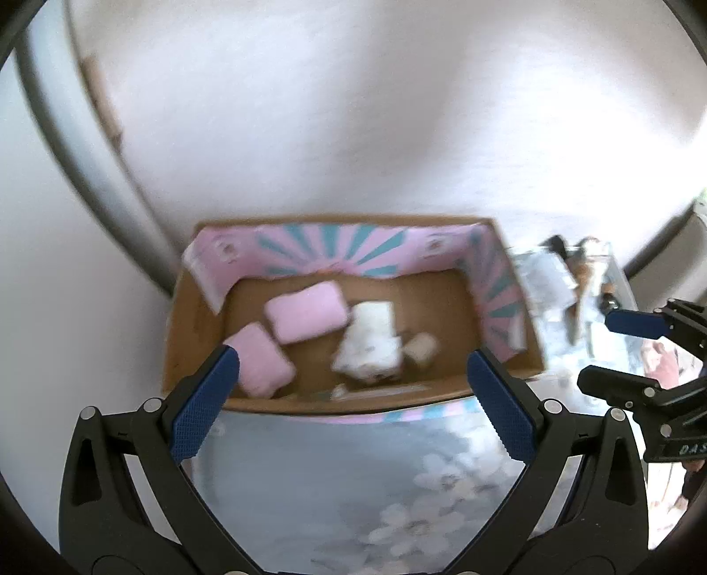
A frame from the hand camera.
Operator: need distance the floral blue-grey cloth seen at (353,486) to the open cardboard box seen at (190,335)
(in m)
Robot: Approximately 0.224 metres.
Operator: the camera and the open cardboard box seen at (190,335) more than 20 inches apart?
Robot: nope
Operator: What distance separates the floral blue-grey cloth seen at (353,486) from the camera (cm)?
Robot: 22.0 centimetres.
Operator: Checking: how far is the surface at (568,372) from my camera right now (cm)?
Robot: Roughly 26.6 centimetres.
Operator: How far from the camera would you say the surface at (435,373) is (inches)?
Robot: Depth: 11.0 inches.
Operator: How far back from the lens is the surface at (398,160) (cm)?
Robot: 22.5 centimetres.
